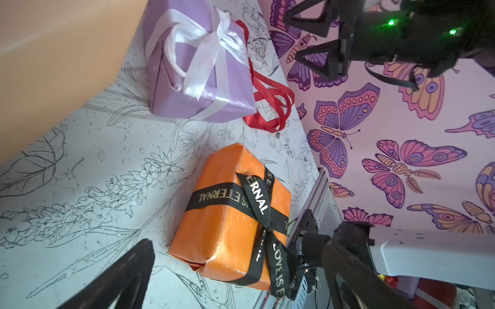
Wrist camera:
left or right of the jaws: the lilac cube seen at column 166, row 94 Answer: Left.
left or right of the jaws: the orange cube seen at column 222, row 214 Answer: Left.
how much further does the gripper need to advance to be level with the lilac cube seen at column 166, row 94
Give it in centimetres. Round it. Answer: 13cm.
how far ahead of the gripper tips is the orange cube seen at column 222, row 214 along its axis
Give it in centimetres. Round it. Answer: 7cm.
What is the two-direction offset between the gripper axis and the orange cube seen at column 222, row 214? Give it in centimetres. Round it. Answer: Left: 2cm, down: 5cm.
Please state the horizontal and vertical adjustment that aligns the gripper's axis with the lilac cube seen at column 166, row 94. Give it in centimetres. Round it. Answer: Left: 8cm, up: 6cm.
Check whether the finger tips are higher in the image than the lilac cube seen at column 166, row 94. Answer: No.
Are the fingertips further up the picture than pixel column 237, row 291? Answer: Yes.
